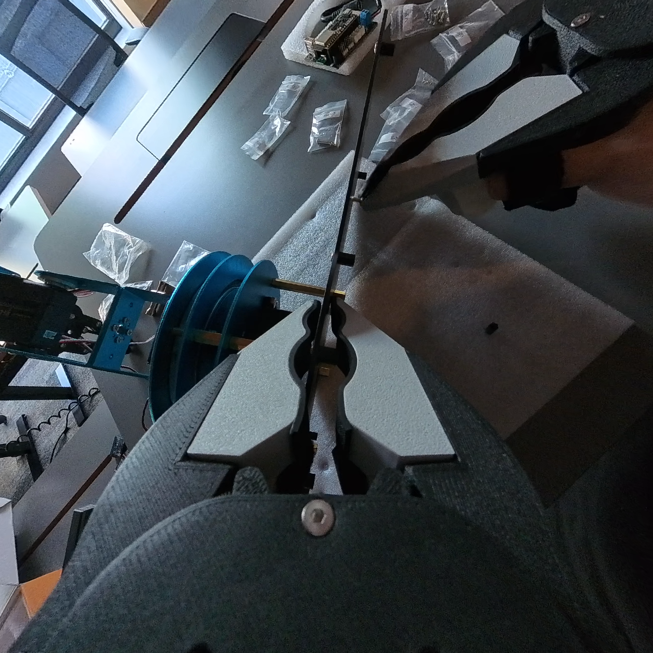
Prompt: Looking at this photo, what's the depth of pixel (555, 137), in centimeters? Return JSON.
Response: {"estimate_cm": 11.5}

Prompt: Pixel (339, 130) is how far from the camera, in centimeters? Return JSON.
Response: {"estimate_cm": 30.7}

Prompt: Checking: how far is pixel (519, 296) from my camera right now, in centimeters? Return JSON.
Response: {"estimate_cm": 21.1}

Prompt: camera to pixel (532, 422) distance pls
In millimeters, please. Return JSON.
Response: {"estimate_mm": 191}

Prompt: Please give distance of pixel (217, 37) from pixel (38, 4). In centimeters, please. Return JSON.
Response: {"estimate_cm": 195.3}

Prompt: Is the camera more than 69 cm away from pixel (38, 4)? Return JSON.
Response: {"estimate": true}

